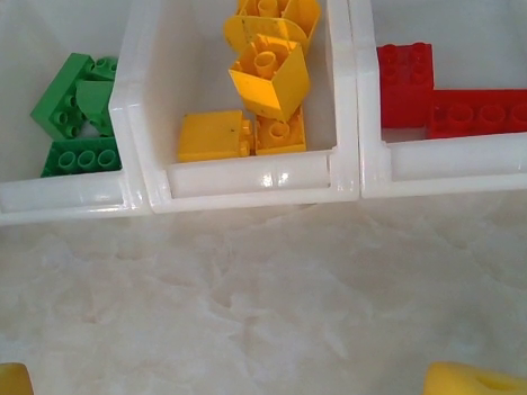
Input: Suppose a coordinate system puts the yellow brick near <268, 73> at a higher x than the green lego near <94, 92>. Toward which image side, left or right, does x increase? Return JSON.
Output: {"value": "right"}
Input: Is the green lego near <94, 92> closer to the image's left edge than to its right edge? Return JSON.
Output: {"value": "yes"}
